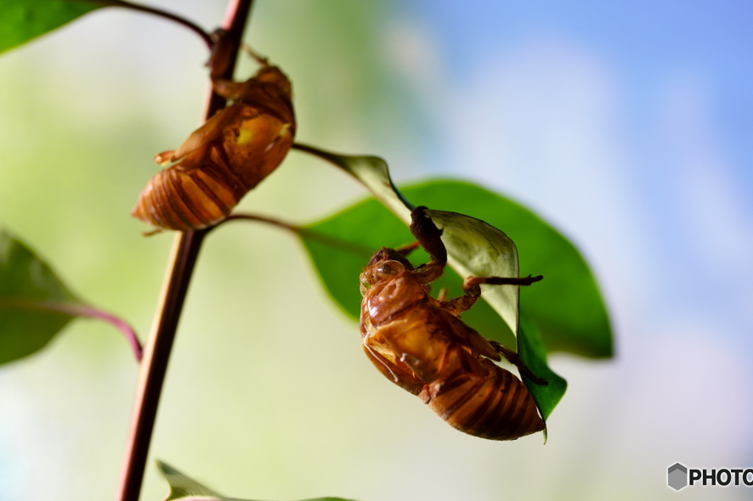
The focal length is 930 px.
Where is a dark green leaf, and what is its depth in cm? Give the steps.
Pixel: (538, 255)
Opposite edges: (448, 180), (611, 354)
Apparent size = √((611 - 448)² + (354 - 180)²) = 238 px
Physical size ≈ 3.5 cm
Distance from the camera = focal length · physical size / apparent size = 930 · 3.5 / 238 = 13.7 cm
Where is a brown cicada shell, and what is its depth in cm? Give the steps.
Pixel: (442, 343)
Opposite edges: (376, 254), (513, 438)
Apparent size = √((513 - 376)² + (438 - 254)²) = 229 px
Physical size ≈ 2.6 cm
Distance from the camera = focal length · physical size / apparent size = 930 · 2.6 / 229 = 10.6 cm
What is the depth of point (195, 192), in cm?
10.9
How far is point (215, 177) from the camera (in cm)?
10.9
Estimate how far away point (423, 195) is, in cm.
13.4
